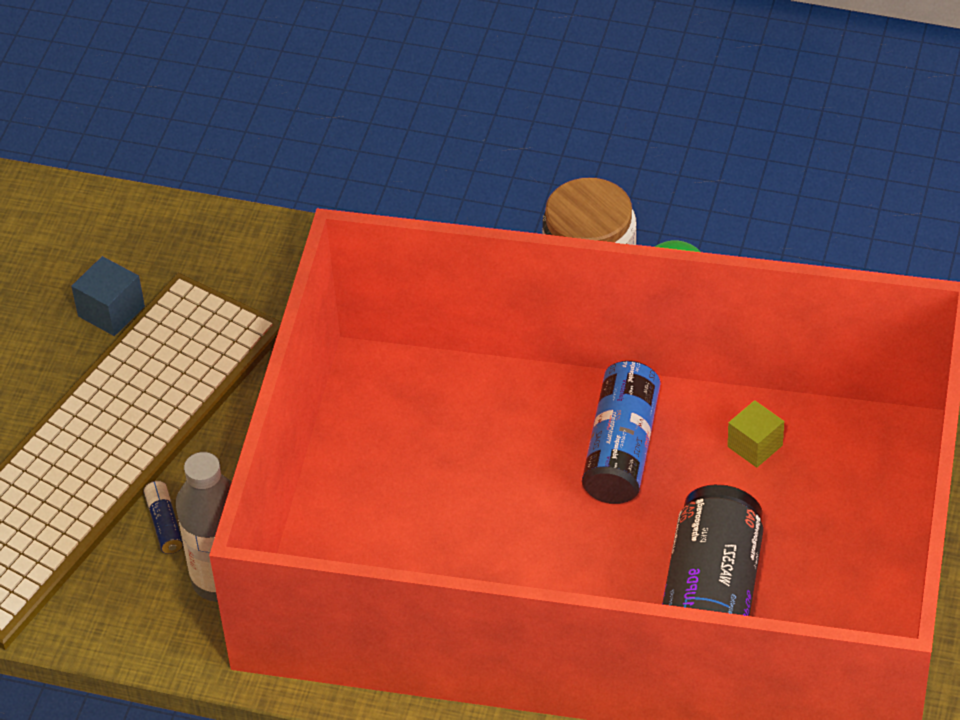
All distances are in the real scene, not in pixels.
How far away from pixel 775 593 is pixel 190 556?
20.44 inches

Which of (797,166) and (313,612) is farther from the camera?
(797,166)

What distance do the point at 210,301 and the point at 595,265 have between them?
40.3 cm

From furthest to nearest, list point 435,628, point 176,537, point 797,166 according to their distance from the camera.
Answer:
point 797,166
point 176,537
point 435,628

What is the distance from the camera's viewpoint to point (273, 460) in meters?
2.592

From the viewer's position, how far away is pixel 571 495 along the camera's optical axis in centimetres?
268.1

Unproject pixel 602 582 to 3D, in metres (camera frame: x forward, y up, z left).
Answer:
(2.617, -0.199, -0.109)

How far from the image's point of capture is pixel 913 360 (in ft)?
8.799

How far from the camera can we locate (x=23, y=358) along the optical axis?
2.818 m

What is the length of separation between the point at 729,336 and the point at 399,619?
452 millimetres

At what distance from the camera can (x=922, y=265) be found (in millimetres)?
4110

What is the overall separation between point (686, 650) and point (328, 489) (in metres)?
0.434

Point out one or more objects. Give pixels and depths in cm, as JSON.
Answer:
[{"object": "can", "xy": [621, 432], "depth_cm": 265.8}, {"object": "battery", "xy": [163, 517], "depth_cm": 266.2}]

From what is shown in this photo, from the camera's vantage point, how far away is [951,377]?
2.537 meters

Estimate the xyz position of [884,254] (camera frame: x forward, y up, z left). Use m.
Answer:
(4.126, 0.149, -0.570)

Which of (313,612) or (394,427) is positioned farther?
(394,427)

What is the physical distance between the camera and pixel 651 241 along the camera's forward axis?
4.160m

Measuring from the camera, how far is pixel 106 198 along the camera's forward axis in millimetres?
2950
